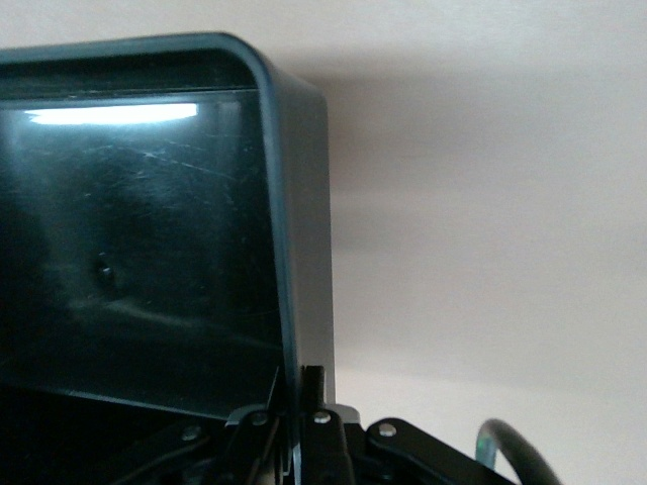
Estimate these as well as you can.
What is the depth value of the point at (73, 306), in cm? It's roughly 26.9 centimetres from the lens.
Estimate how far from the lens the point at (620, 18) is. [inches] 8.5 inches.
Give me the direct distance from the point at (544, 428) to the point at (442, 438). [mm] Close to 96 millimetres.
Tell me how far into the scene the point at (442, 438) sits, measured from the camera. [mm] Close to 400 millimetres.
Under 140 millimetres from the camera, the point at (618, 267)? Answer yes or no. No.
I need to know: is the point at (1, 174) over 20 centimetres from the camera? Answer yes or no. Yes.
